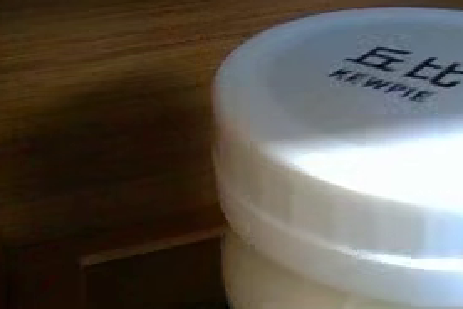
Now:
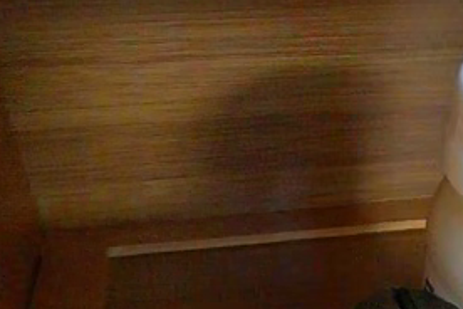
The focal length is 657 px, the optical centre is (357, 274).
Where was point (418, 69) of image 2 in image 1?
hidden
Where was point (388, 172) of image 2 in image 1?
hidden
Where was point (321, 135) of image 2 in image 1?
hidden
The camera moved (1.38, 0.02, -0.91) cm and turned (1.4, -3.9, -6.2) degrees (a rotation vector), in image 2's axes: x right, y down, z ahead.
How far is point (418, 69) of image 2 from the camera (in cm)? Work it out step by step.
In image 1: hidden, so can't triangulate
Depth: about 23.5 cm
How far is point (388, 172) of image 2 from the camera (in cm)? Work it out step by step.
In image 1: hidden, so can't triangulate
Depth: about 25.7 cm
